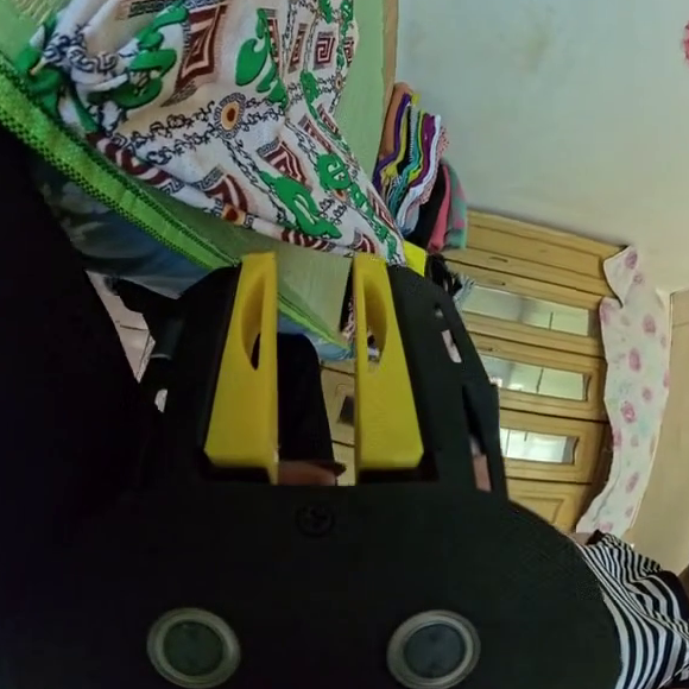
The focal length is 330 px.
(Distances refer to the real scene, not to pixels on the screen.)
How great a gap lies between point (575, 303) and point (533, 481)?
6.658 feet

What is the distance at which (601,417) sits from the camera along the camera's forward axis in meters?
3.207

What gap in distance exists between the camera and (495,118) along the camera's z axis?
214.1 centimetres

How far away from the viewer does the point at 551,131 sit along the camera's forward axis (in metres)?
2.071

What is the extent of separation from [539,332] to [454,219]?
166.2 centimetres

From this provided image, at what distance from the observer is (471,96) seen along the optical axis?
6.572 feet

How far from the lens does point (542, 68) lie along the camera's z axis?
152.5cm

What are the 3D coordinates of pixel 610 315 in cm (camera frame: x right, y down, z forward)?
(317.1, -17.1, 326.9)

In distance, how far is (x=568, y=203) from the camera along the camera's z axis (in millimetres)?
2919

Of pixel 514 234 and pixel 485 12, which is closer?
pixel 485 12

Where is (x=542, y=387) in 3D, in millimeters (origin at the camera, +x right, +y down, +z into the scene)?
(2184, 563, 3381)

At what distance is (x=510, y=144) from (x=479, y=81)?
0.750m

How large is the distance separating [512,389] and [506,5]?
11.299ft

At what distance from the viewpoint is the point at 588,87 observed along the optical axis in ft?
4.963

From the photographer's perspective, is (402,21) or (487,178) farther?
(487,178)

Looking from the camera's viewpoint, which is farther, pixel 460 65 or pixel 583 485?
pixel 583 485

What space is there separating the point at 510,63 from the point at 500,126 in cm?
66.6

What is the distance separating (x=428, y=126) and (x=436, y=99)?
351 millimetres

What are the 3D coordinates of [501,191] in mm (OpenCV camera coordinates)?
(1733, -1551, 3094)

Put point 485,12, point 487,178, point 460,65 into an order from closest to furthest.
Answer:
point 485,12
point 460,65
point 487,178

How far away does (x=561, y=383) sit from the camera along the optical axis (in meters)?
3.354

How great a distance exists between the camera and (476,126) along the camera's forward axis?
2.314 metres

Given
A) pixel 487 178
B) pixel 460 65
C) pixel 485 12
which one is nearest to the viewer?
pixel 485 12
